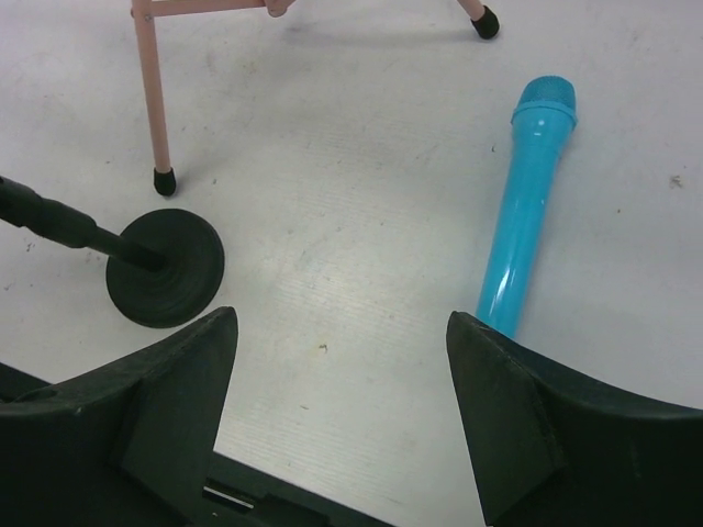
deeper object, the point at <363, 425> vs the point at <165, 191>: The point at <165, 191>.
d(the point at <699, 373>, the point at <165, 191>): 45.7 cm.
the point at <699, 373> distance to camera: 30.6 cm.
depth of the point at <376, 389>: 33.9 cm.
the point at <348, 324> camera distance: 35.5 cm.
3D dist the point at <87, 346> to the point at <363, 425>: 25.9 cm.
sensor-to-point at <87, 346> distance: 38.9 cm.
